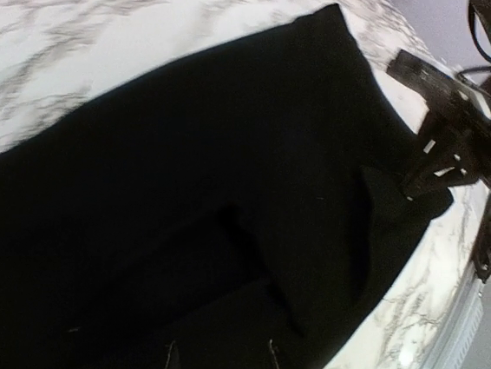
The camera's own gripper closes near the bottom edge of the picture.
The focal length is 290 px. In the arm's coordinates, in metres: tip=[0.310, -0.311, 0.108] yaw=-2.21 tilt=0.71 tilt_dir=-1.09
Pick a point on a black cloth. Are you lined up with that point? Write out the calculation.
Black cloth: at (214, 208)
Where the gripper would land, going straight down: (172, 316)
Gap right in the image ≈ 0.029 m
Gap up in the image ≈ 0.071 m
Image right, in the arm's axes = (cos(yaw), sin(yaw)) = (cos(-2.21), sin(-2.21)) = (-0.597, -0.803)
Image up, in the arm's axes = (-sin(yaw), cos(yaw)) = (0.803, -0.597)
Move = gap right × image right + gap up × image up = 0.029 × (-0.597, -0.803) + 0.071 × (0.803, -0.597) = (0.040, -0.066) m
New position = tip + move = (0.310, -0.311) + (0.040, -0.066) = (0.350, -0.377) m
Distance to move = √(0.040² + (-0.066)²) = 0.077 m
Lined up (within 0.02 m)? 0.077 ≥ 0.02, so no
